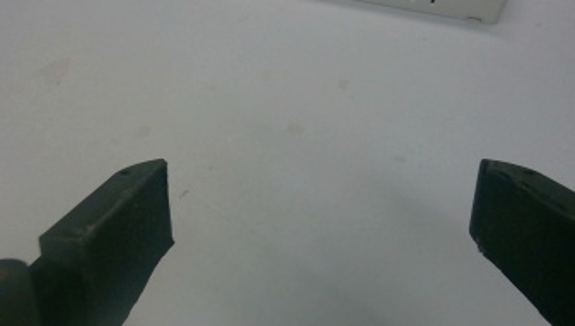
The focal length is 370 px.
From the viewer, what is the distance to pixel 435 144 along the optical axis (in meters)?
0.198

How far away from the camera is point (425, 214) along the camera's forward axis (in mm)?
179

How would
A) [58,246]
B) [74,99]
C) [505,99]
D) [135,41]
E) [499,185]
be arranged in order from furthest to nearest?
[135,41] > [74,99] > [505,99] > [499,185] > [58,246]

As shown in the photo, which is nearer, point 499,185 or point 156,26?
point 499,185

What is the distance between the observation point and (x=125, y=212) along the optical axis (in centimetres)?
7.4

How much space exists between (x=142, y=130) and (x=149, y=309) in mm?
100

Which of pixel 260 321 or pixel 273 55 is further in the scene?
pixel 273 55

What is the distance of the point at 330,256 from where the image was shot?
0.172 metres

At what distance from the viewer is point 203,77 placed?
231 millimetres

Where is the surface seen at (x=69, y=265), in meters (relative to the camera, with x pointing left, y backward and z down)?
(0.037, -0.063, 0.017)

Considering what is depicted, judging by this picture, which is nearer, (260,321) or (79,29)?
(260,321)

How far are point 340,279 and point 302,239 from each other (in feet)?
0.081

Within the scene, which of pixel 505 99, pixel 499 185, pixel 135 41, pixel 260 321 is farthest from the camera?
pixel 135 41

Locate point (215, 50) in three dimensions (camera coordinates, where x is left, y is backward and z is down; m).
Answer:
(0.047, -0.242, -0.074)

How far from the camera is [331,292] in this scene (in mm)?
165

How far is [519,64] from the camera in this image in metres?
0.220

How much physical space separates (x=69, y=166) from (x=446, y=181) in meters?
0.202

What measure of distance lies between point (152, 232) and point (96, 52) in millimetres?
212

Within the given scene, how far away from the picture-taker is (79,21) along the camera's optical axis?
266 millimetres

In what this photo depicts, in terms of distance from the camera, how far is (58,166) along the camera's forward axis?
0.675 feet

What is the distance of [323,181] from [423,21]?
0.136m

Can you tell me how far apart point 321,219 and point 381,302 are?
0.149 feet

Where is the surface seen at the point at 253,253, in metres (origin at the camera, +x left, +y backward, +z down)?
(0.016, -0.175, 0.042)
